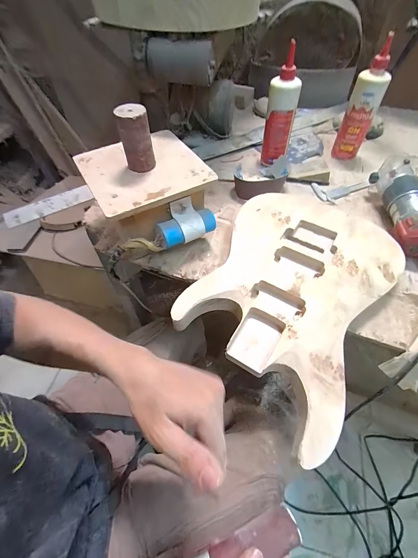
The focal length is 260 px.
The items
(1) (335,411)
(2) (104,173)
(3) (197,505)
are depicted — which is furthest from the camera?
(2) (104,173)

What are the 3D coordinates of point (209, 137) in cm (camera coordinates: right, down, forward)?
(0.3, -39.9, 72.9)

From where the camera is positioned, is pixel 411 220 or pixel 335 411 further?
pixel 411 220

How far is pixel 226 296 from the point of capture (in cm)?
40.2

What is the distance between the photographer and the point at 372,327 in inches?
16.36

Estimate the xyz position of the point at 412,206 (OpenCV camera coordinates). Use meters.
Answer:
(0.383, -0.136, 0.488)

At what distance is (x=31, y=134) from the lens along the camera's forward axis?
1.192 meters

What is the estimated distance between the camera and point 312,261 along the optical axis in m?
0.448

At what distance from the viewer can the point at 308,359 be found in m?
0.342

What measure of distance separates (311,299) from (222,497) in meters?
0.306

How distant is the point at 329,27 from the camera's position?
83.4 cm

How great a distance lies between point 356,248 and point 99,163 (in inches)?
18.76

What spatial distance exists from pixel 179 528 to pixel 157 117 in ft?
2.745

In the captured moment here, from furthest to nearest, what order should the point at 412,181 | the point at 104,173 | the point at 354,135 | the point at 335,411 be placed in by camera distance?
the point at 354,135 > the point at 412,181 > the point at 104,173 > the point at 335,411

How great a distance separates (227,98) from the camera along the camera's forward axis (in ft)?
2.120

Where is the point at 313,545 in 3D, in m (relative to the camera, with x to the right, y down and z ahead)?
(0.308, 0.786, 0.765)

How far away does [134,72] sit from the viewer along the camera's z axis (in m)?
0.576

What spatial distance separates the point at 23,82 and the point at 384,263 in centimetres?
142.1

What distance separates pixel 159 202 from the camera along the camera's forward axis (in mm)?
412

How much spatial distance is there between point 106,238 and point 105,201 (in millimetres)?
153

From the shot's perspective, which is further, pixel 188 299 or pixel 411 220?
pixel 411 220

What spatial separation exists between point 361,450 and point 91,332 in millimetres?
946

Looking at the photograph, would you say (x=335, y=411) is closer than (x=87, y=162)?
Yes
